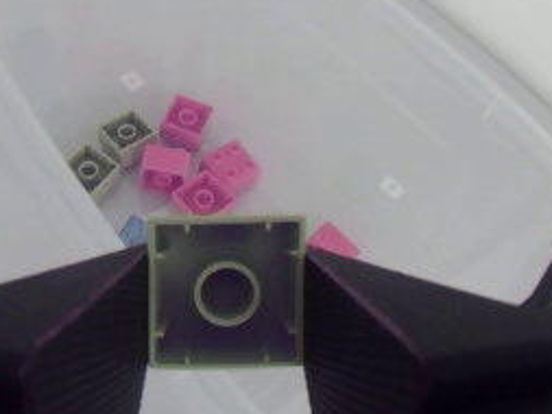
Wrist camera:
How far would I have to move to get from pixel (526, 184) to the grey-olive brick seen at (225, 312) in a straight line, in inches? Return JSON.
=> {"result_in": 7.2}
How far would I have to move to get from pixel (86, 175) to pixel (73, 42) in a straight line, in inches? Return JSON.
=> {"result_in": 3.5}
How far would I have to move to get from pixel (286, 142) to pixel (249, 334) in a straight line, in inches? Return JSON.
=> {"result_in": 9.7}
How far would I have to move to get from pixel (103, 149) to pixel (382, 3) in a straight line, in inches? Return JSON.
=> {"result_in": 8.3}
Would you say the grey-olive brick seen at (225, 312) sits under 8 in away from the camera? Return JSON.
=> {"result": true}
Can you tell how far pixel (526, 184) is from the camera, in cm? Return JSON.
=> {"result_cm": 22.1}
